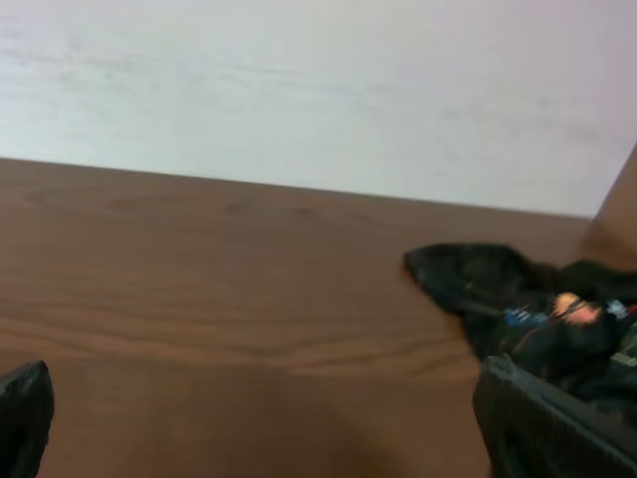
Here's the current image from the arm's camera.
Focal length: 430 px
**Question:** What distance is the black fabric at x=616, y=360 from the robot's fingertips? Measure in m.
**Answer:** 0.395 m, roughly.

